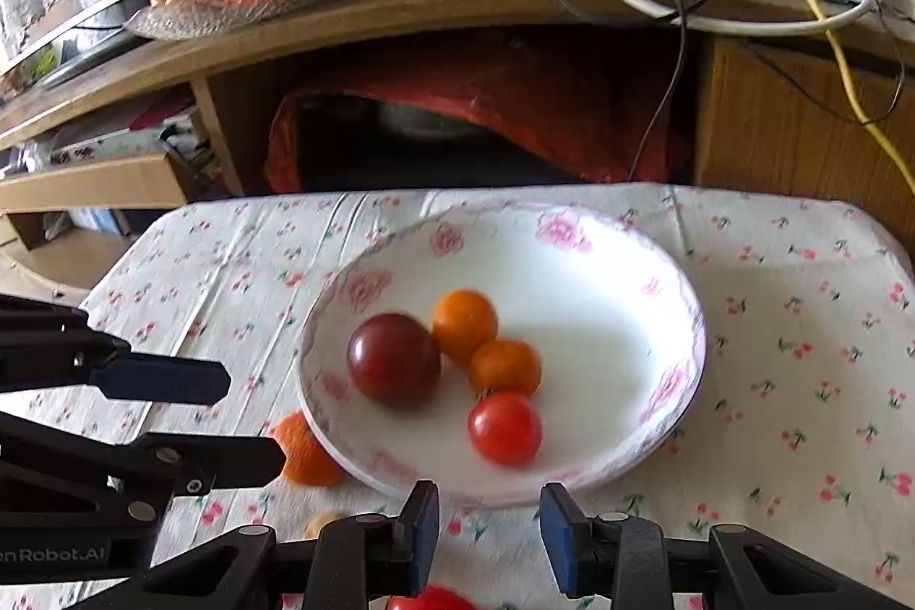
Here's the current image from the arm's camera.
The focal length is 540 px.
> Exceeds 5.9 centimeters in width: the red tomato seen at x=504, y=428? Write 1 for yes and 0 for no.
0
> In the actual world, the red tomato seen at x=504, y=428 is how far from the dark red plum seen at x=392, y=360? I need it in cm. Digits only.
5.4
